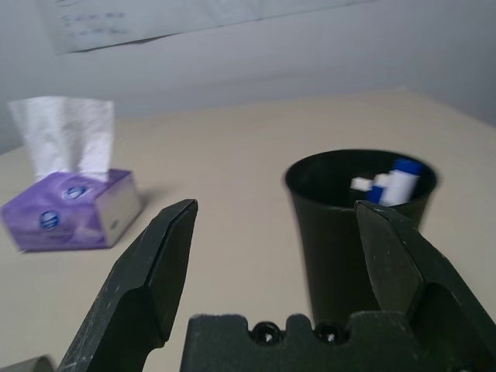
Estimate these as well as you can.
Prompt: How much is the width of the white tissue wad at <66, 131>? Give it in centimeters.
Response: Best guess: 10.6 cm.

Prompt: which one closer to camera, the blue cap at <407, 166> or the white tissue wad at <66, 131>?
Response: The closer one is the blue cap.

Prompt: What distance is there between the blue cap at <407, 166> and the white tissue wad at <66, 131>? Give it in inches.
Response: Roughly 14.2 in in a straight line.

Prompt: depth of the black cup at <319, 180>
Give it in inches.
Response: 8.4 in, roughly.

